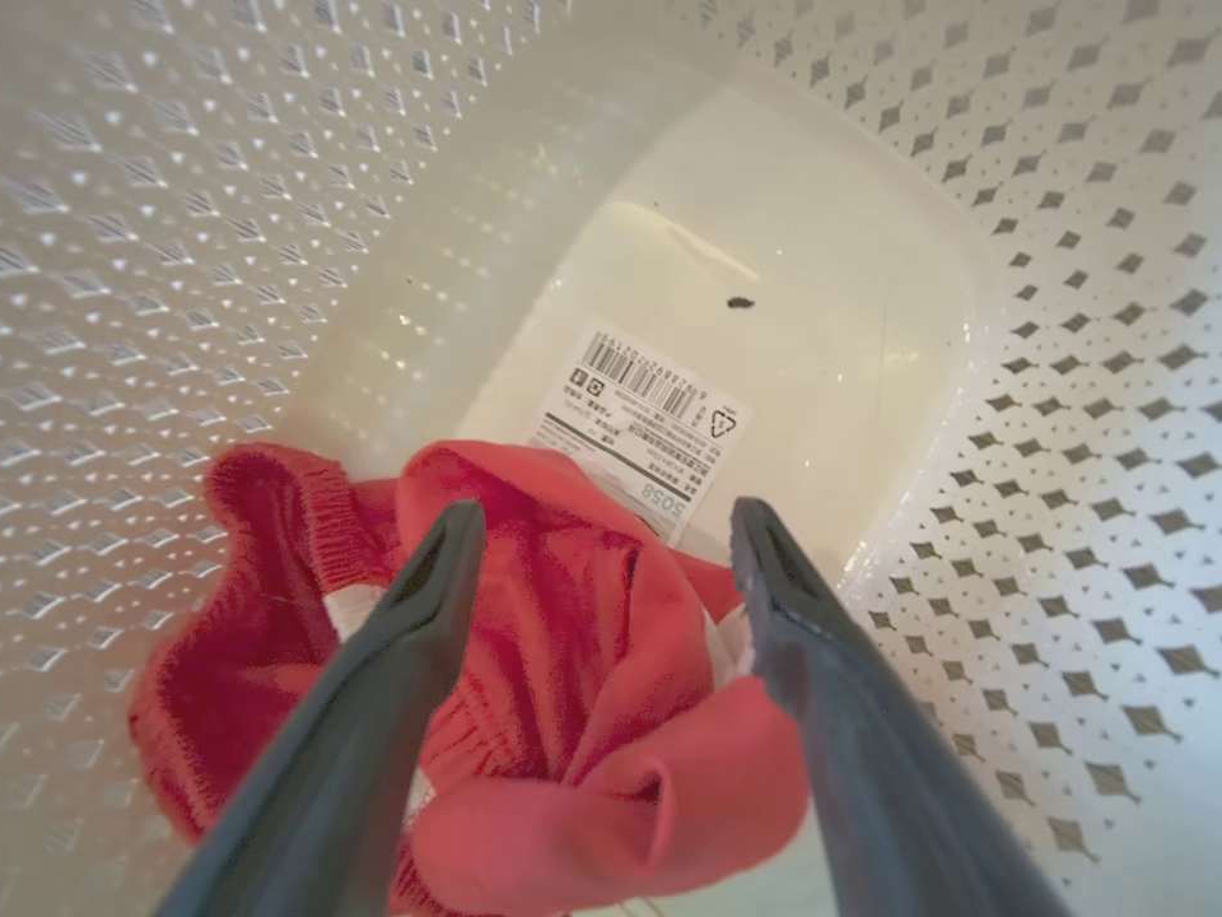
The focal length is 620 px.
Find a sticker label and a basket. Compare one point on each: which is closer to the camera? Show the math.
Sticker label: pixel (648, 409), depth ≈ 21.3 cm
Basket: pixel (1157, 320), depth ≈ 13.6 cm
Comparison: 13.6 < 21.3
Closer: basket
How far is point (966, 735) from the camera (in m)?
0.144
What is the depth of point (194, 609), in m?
0.176
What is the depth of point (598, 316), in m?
0.213
